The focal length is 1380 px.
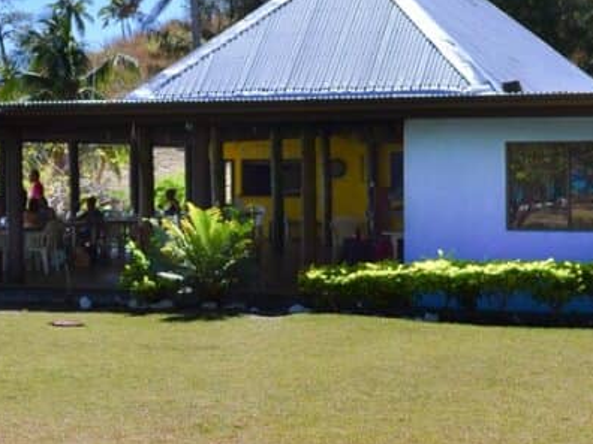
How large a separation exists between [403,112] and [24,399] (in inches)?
310

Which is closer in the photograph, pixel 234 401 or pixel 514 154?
pixel 234 401

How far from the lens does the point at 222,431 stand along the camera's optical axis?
9.25m

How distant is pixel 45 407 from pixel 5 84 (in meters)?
30.7

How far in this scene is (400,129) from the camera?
77.7ft

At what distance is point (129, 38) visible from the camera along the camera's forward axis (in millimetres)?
64650

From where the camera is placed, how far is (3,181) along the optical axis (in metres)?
20.8

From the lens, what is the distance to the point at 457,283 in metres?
16.1

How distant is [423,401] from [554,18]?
31976mm

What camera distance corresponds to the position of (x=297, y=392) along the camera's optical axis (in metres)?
10.8

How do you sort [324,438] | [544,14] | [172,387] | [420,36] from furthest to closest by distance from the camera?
[544,14], [420,36], [172,387], [324,438]

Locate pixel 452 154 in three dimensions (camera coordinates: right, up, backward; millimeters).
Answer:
(1931, 848, -17574)

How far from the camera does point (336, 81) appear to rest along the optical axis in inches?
820

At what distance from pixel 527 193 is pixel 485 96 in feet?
5.77

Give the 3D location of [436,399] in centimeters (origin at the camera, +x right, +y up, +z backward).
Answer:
(103, -133, -1064)

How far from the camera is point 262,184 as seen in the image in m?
27.6

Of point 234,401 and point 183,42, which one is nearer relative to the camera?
point 234,401

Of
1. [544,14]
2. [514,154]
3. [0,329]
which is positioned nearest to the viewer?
[0,329]

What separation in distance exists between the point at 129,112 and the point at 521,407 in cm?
879

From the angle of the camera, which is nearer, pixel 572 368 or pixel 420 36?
pixel 572 368

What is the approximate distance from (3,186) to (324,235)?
563 cm

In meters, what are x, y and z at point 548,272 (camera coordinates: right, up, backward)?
(2.75, -0.55, -15.71)

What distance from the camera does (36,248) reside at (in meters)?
20.7
